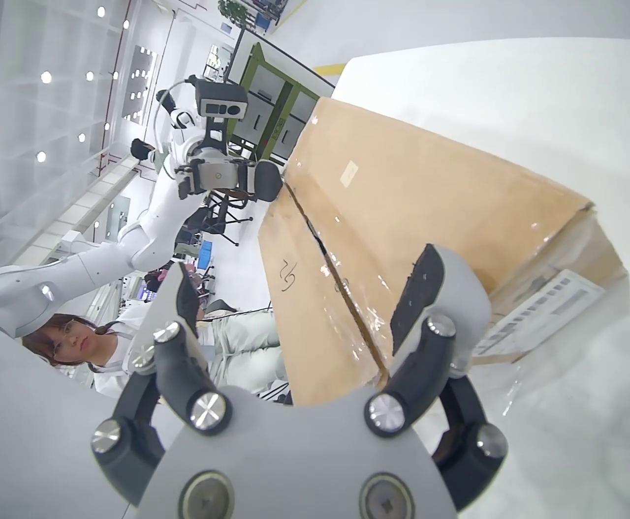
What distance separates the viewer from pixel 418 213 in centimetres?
13.0

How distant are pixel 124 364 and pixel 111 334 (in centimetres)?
11.5

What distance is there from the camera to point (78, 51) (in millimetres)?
4126

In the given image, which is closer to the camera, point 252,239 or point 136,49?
point 252,239

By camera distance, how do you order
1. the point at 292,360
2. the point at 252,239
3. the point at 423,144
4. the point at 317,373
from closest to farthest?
the point at 423,144 → the point at 317,373 → the point at 292,360 → the point at 252,239

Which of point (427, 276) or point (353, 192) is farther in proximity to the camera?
point (353, 192)

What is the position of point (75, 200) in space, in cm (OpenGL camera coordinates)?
(-524.1, 106.0, -500.5)

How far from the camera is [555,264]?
3.56 inches

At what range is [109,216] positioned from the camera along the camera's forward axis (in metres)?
5.080

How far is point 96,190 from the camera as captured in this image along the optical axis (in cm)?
509.8

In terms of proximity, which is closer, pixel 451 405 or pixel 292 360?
pixel 451 405

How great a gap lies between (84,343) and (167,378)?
1016 mm

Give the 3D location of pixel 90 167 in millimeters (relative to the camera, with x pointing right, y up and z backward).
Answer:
(-5144, 1900, -5284)

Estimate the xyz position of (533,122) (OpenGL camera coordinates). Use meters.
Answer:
(0.226, 0.124, -0.212)

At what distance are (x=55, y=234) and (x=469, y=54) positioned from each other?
6776 mm

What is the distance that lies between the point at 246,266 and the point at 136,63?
5.837 meters

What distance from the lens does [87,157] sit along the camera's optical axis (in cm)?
522.3

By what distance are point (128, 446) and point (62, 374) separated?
55.0 cm

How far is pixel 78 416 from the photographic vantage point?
35.5 centimetres

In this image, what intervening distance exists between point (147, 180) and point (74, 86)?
226.9 centimetres

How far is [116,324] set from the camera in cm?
84.0

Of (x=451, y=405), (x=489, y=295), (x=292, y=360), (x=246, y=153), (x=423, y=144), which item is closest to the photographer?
(x=451, y=405)

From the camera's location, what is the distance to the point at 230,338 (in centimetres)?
99.8
